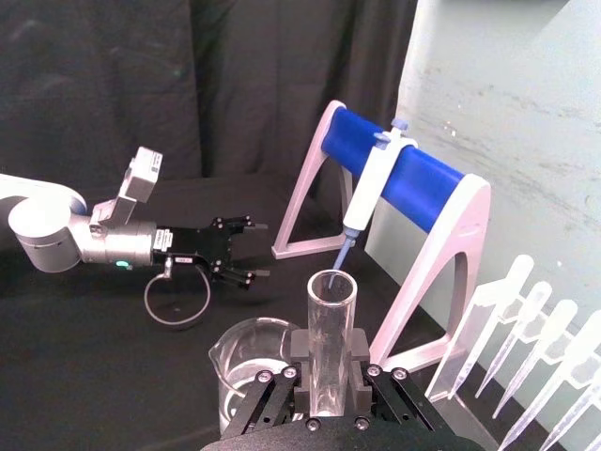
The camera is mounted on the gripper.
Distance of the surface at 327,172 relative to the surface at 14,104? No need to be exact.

About 69 centimetres

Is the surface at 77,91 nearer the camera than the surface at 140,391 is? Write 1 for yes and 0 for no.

0

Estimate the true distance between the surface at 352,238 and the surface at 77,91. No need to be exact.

About 60 centimetres

